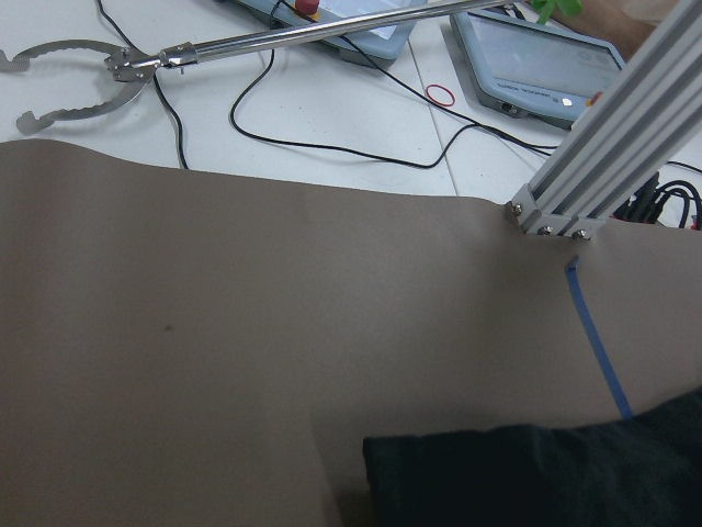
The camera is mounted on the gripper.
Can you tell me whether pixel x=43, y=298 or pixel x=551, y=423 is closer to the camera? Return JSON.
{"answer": "pixel x=43, y=298"}
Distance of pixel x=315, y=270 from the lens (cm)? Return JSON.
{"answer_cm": 31.6}
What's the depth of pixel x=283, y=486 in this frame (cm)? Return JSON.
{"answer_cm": 23.9}
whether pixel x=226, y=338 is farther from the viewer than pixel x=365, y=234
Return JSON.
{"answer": false}
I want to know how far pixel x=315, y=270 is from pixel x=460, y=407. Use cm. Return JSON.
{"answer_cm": 11.7}
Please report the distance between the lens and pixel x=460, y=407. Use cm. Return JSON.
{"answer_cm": 29.0}
